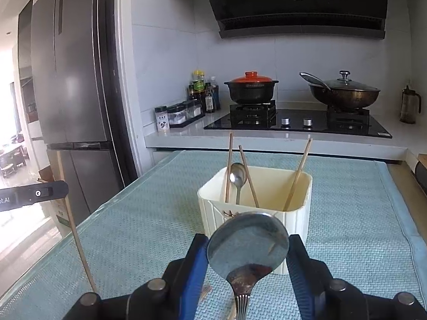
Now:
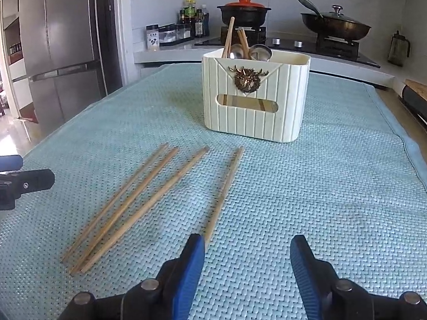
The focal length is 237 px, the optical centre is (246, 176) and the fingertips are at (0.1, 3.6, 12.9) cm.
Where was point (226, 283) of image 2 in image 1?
out of view
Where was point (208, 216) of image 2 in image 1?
out of view
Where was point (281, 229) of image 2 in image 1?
out of view
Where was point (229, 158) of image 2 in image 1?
[229, 298]
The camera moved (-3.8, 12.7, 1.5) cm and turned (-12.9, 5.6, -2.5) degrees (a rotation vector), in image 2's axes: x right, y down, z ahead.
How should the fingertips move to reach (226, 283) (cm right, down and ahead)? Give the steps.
Match in image 1: out of view, so can't triangulate
Depth by eye: about 18.4 cm
Right of the camera: about -1.6 cm
Down from the camera: about 8.9 cm
Offset = (right, down, depth) - fingertips = (-1.6, 8.9, 18.4) - (0.1, 3.6, 12.9) = (-1.7, 5.3, 5.5) cm
Between the fingers? no
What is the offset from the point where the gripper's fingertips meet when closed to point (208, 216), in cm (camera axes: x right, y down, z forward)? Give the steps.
Match in image 1: out of view, so can't triangulate
Depth by eye: about 24.3 cm
Right of the camera = (x - centre x) * depth / focal length = (208 - 246) * 24.3 / 237 = -3.9 cm
Down from the camera = (y - centre y) * depth / focal length = (216 - 176) * 24.3 / 237 = 4.1 cm
Offset = (right, down, depth) - fingertips = (-3.9, 4.1, 24.3) - (0.1, 3.6, 12.9) = (-4.0, 0.5, 11.4) cm
Between the fingers? no
